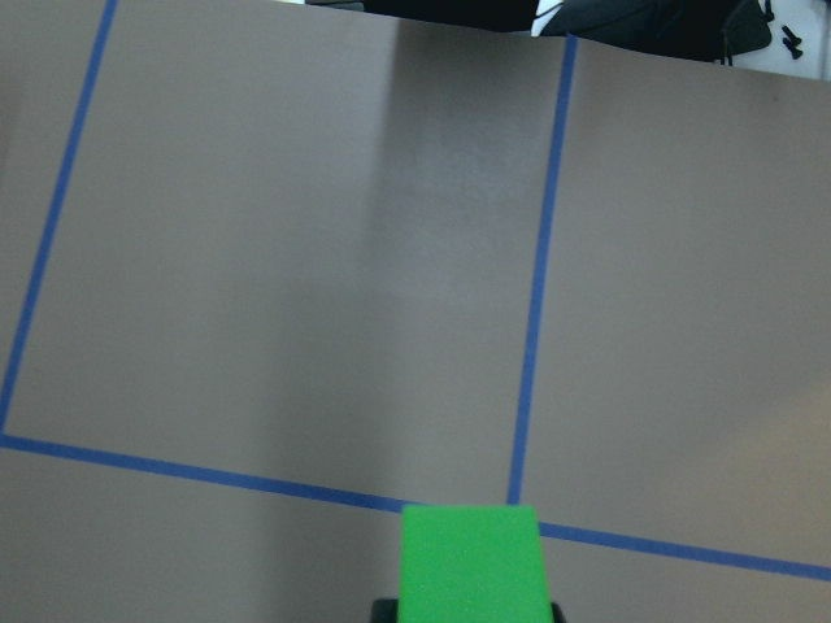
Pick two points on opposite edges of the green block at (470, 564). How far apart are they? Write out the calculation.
Physical span ~ 3.4 cm
Edge pixels: (401, 564), (543, 564)
Apparent span = 543 - 401 = 142 px
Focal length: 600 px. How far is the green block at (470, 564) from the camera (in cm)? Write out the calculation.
Depth = focal length * physical span / apparent span = 600 * 3.4 / 142 = 14.4 cm
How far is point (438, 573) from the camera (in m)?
0.141
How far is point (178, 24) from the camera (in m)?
0.525
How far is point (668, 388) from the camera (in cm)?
47.1
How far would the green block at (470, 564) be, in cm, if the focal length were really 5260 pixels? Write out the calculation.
Depth = focal length * physical span / apparent span = 5260 * 3.4 / 142 = 125.9 cm
